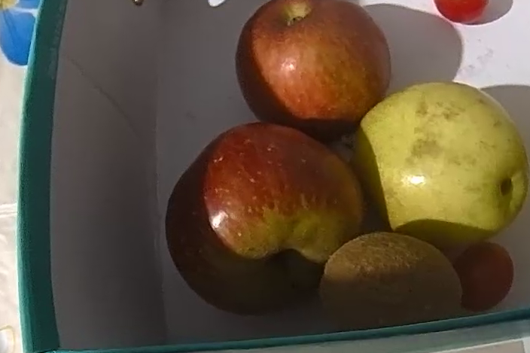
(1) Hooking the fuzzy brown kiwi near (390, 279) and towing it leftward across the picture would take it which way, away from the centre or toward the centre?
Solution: Toward the centre
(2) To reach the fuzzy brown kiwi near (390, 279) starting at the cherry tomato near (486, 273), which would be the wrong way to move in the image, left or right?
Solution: Right
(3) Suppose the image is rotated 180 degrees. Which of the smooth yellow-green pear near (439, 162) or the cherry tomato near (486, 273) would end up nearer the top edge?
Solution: The cherry tomato
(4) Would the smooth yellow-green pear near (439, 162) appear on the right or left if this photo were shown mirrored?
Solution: Left
